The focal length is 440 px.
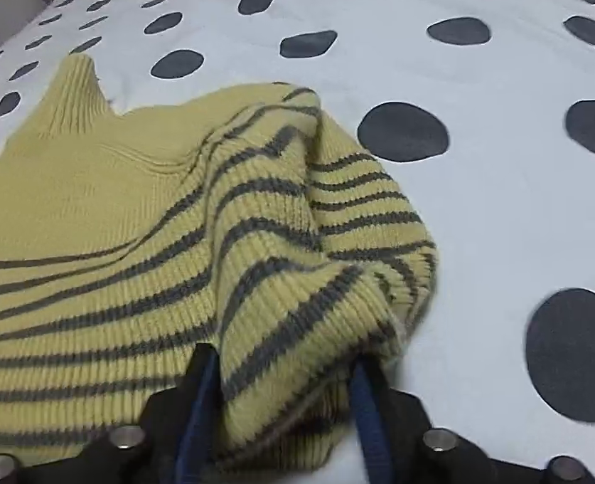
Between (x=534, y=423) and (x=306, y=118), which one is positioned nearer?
(x=534, y=423)

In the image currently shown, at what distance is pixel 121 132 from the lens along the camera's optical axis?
255 mm

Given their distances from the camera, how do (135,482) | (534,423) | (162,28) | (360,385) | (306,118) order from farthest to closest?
1. (162,28)
2. (306,118)
3. (534,423)
4. (360,385)
5. (135,482)

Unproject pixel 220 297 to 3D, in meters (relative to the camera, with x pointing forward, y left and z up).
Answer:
(0.135, 0.024, -0.017)

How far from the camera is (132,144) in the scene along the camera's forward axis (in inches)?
9.30

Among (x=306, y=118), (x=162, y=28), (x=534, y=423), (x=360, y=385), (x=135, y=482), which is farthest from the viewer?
(x=162, y=28)

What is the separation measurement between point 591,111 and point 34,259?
1.185 feet

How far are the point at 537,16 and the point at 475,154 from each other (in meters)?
0.249

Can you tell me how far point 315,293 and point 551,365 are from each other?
0.117 m

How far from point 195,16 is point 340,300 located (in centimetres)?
55.7

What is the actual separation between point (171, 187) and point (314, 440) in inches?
5.07

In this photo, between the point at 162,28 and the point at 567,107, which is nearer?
the point at 567,107

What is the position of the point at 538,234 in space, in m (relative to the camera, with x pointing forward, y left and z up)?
(0.201, -0.125, 0.004)

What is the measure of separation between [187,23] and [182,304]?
50.4 cm

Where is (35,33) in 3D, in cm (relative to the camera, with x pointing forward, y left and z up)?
(77.9, 59.2, 47.7)

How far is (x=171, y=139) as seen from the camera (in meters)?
0.230

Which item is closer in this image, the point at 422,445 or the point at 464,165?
the point at 422,445

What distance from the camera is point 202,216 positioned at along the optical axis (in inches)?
6.38

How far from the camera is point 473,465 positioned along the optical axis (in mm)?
68

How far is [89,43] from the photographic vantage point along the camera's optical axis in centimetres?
58.5

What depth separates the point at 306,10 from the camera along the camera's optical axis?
1.482 feet

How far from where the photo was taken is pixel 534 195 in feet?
0.714

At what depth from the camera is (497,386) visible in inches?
6.24
